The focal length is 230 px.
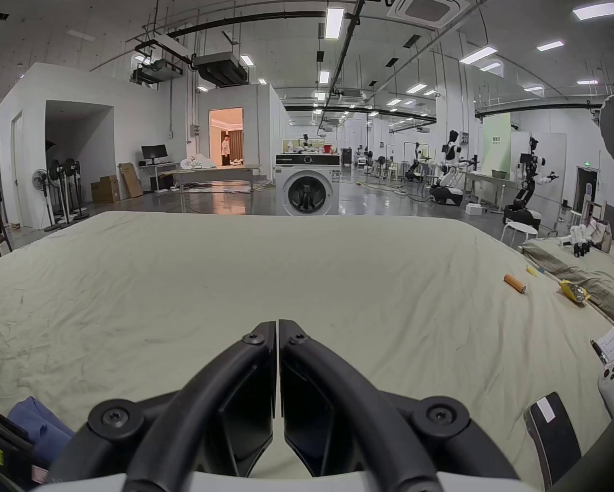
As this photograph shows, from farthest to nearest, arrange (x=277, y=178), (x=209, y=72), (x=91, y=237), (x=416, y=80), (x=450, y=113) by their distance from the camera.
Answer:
(x=416, y=80)
(x=450, y=113)
(x=209, y=72)
(x=277, y=178)
(x=91, y=237)

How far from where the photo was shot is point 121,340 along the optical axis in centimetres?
27.3

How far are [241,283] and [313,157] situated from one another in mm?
1656

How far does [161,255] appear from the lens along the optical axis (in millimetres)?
563

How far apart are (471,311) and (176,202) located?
4.725 meters

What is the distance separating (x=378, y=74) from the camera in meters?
6.260

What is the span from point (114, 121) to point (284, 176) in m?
4.870

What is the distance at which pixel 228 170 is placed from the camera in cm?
189.0

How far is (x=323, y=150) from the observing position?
79.45 inches

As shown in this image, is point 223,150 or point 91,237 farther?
point 223,150

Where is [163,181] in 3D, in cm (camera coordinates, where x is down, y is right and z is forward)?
(-164.9, -374.6, 500.9)

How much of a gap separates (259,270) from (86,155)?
6.508 m

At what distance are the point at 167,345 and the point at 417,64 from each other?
8926 millimetres

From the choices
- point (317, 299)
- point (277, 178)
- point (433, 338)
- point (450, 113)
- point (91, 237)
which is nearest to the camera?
point (433, 338)

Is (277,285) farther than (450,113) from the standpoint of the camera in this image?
No

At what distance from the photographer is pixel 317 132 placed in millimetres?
6794

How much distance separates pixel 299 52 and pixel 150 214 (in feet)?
26.322

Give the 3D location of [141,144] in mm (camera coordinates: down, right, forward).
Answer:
(-2546, -4234, 4430)

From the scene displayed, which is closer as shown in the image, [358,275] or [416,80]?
[358,275]

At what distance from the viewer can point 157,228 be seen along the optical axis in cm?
77.5

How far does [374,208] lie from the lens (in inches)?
147.13

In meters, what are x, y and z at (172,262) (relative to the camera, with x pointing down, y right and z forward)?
(0.050, -0.350, 0.530)

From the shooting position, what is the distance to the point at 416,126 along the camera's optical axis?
650.3cm
